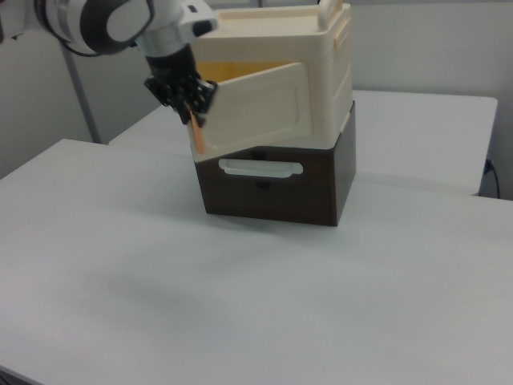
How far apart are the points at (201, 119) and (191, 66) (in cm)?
11.8
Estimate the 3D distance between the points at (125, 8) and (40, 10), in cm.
12.5
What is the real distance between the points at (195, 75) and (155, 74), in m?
0.066
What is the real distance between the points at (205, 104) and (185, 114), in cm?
7.8
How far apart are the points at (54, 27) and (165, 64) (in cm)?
17.1
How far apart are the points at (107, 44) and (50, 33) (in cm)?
11.1
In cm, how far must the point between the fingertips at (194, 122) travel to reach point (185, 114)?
2.3
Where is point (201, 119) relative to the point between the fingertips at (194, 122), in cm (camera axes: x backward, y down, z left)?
2.7, -0.2, -1.7
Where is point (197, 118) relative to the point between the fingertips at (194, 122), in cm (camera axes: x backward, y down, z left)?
3.1, -0.3, -1.0
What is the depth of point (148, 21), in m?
0.664
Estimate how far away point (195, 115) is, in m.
0.882
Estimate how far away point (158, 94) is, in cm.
87.0
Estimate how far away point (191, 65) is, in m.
0.795
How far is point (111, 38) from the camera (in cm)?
63.2
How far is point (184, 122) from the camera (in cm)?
91.2
